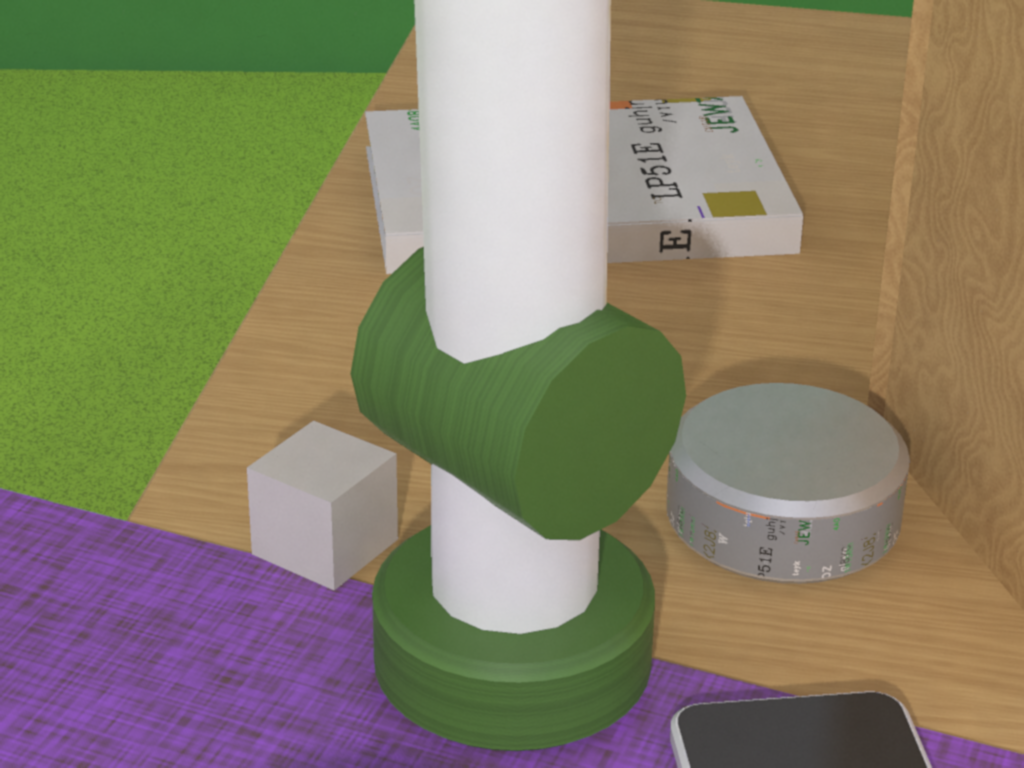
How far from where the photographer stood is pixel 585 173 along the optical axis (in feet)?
2.016

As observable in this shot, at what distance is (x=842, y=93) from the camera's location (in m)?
1.130

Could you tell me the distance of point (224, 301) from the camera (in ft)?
8.429

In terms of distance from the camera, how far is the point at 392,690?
70.4 centimetres

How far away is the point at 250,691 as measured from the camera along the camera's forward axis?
0.719m

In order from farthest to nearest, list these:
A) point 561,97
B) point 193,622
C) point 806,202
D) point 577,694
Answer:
1. point 806,202
2. point 193,622
3. point 577,694
4. point 561,97

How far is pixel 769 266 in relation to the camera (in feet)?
3.189

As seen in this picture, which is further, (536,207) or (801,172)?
(801,172)

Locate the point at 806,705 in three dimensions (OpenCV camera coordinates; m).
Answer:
(0.093, 0.102, 0.704)

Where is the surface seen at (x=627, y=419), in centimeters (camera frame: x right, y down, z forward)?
(3.4, 1.0, 65.5)

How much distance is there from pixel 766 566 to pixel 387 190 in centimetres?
30.1

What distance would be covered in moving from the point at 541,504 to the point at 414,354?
0.059 metres

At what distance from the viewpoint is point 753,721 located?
0.697 meters

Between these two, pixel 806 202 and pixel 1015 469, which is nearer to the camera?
pixel 1015 469

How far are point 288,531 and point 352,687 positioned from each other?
70 millimetres

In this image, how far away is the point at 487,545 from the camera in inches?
26.54

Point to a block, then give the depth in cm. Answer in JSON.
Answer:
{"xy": [323, 504], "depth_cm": 74.8}

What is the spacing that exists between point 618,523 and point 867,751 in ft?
0.500
